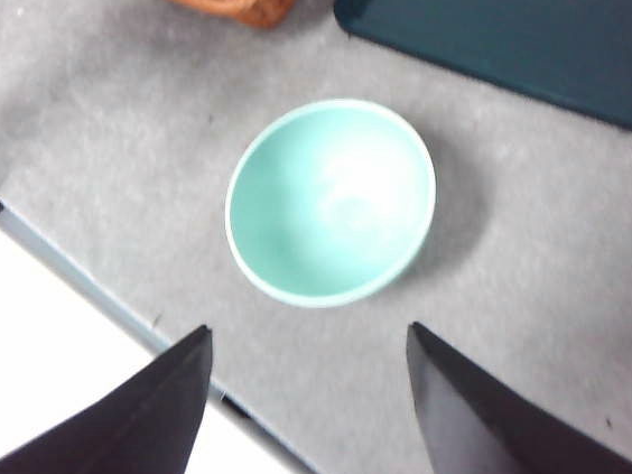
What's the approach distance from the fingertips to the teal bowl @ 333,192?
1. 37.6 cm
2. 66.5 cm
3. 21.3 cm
3. 21.3 cm
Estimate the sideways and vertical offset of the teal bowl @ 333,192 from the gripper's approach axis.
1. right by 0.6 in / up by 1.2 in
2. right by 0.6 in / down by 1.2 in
2. right by 0.6 in / down by 1.2 in
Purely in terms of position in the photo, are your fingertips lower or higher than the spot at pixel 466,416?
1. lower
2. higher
2. higher
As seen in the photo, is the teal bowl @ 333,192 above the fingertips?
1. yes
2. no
1. yes
